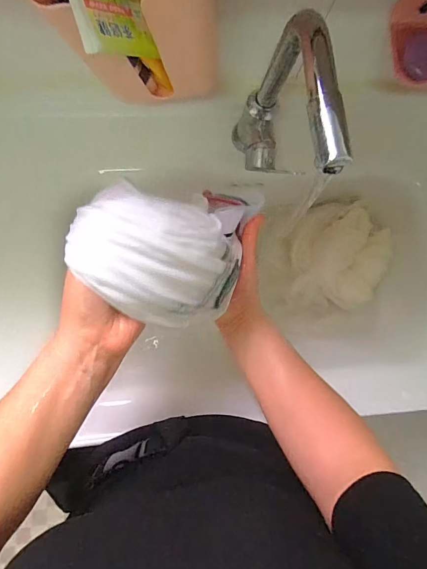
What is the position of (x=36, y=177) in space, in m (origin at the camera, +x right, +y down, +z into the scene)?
(-0.249, -0.151, 0.522)

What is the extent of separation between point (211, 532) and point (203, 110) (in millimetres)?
510

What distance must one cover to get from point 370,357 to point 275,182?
1.045 feet

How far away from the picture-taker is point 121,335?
0.307 meters

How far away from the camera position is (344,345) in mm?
608

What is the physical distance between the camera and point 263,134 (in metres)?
0.477

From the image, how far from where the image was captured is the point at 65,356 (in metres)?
0.292

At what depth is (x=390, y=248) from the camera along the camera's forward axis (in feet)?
1.934

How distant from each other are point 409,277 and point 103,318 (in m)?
0.486

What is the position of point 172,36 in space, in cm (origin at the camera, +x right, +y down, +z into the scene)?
(-4.1, -24.6, 36.4)

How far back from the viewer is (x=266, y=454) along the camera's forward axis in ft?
1.269

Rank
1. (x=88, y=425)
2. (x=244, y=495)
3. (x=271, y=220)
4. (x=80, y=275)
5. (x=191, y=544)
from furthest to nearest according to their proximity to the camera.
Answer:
(x=271, y=220) > (x=88, y=425) > (x=244, y=495) > (x=191, y=544) > (x=80, y=275)

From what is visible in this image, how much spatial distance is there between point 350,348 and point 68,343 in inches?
18.27

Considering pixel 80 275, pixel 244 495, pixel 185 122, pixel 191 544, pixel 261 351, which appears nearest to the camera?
pixel 80 275

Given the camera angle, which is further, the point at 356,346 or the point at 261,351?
the point at 356,346

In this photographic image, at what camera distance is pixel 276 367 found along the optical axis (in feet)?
1.319

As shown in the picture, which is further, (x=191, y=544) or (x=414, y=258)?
(x=414, y=258)

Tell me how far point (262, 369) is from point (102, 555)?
0.217 meters

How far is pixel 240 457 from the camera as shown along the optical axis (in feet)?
1.262

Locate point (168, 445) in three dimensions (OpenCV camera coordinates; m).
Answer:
(-0.048, 0.170, 0.393)

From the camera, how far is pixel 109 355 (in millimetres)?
305

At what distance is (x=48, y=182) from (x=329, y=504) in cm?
52.3

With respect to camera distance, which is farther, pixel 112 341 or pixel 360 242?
pixel 360 242
